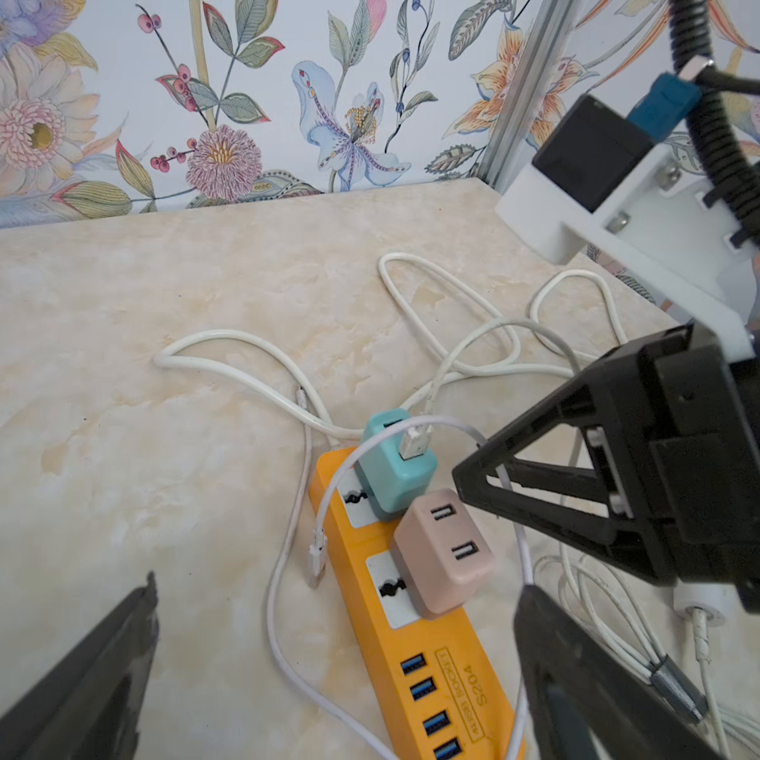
Lining up the fingers on the orange power strip near (448, 714) means moving them 1.8 inches to the right and 4.4 inches down.
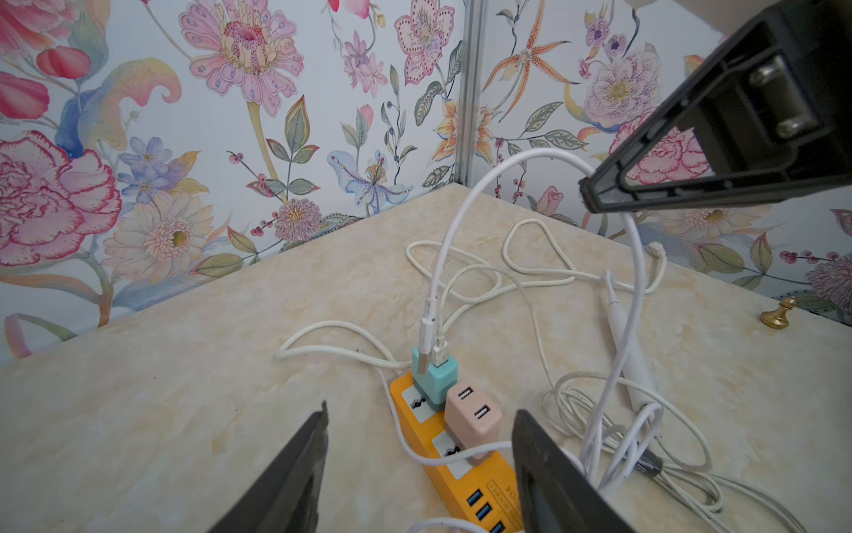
Lining up the fingers on the orange power strip near (477, 491) means moving them 1.6 inches to the right and 5.7 inches down.
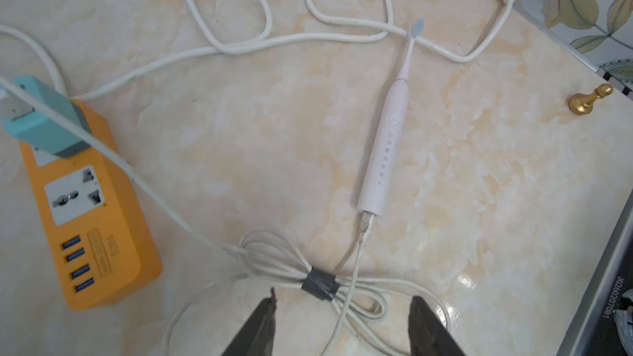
Lining up the fingers on the teal cube adapter near (30, 127) means moving them 8.1 inches to the left and 1.0 inches up.
